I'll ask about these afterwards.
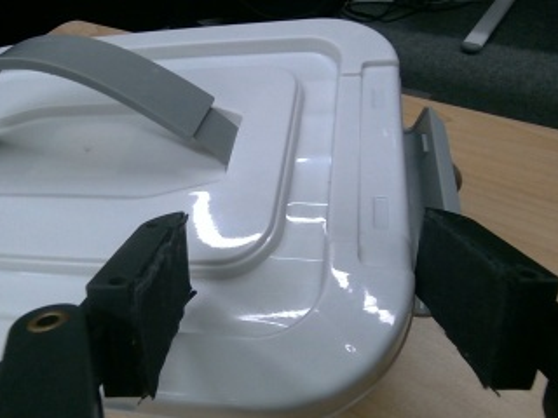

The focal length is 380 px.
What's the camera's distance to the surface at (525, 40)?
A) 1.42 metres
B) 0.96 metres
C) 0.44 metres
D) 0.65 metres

A) 1.42 metres

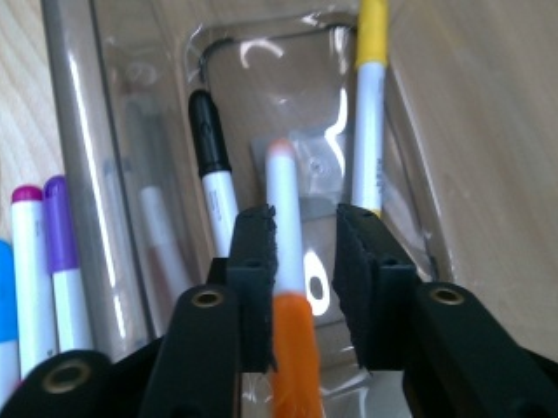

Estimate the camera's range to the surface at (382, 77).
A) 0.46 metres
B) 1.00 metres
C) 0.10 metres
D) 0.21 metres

D) 0.21 metres

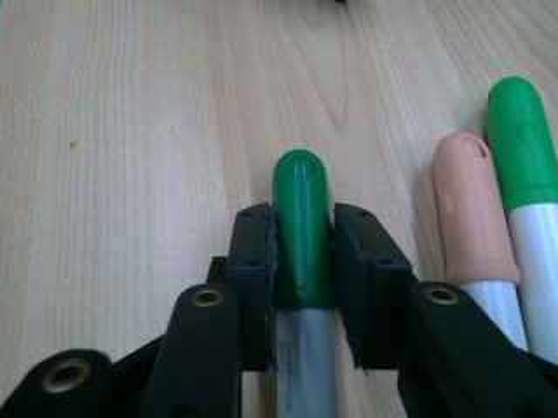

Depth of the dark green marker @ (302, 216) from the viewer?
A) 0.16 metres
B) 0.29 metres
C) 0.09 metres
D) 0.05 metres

C) 0.09 metres

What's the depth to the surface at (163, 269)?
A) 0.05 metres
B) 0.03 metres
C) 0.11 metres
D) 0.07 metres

C) 0.11 metres

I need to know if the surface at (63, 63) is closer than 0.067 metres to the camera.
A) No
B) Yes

A) No

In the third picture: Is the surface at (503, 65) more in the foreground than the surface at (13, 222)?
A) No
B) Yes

A) No

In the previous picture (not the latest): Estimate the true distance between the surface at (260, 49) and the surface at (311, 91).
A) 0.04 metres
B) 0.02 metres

A) 0.04 metres

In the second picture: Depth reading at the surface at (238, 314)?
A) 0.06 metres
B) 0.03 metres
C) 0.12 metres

A) 0.06 metres

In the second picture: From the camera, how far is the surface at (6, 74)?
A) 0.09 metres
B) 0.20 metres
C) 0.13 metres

B) 0.20 metres

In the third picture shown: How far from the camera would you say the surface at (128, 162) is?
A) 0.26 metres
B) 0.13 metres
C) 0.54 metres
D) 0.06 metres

B) 0.13 metres

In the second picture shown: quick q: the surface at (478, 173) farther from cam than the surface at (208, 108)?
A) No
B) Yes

B) Yes

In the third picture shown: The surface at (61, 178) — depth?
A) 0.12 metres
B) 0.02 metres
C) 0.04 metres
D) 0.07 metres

A) 0.12 metres

